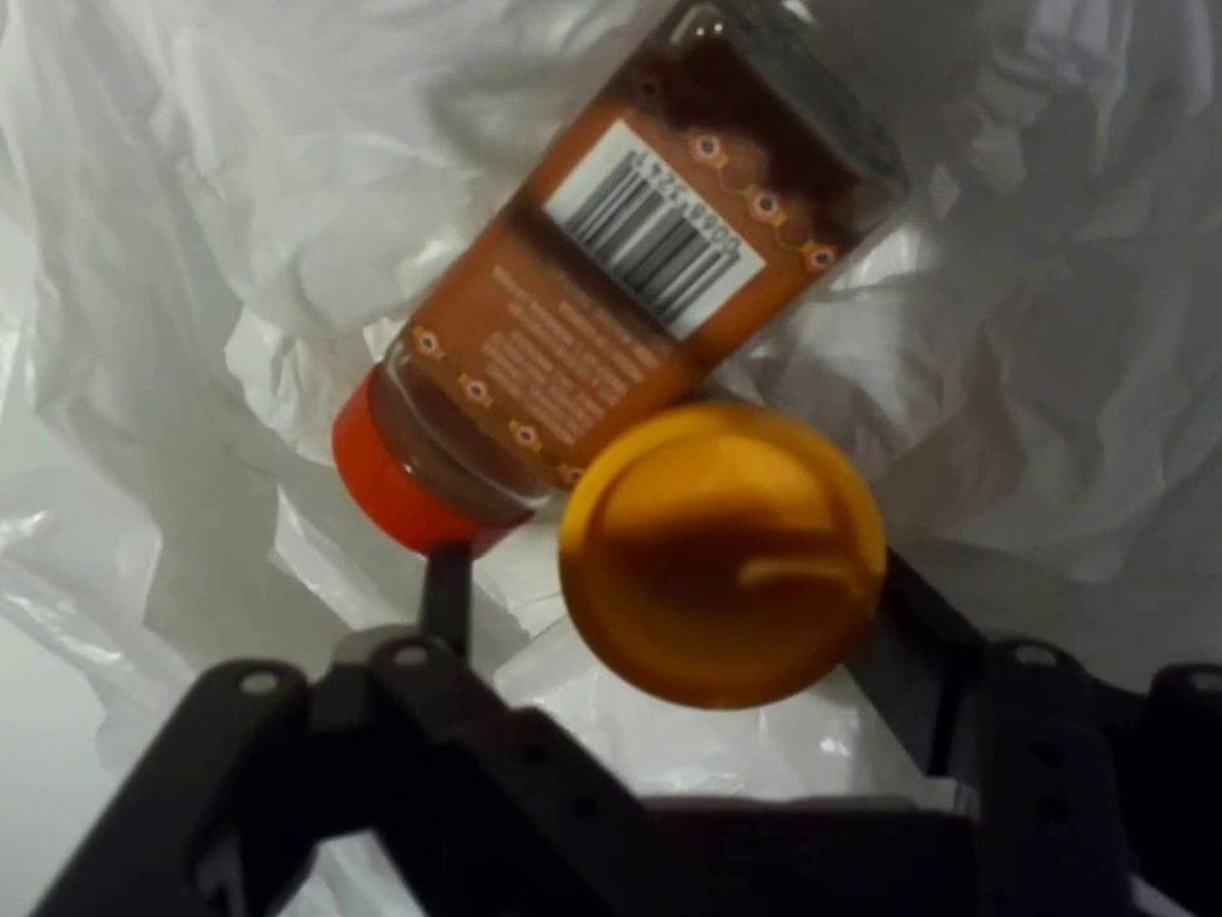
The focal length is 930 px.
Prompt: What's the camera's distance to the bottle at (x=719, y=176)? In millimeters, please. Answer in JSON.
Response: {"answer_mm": 126}

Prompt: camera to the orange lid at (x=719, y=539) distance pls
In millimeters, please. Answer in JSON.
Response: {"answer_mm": 144}

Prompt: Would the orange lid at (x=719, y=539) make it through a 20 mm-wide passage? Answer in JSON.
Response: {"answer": false}

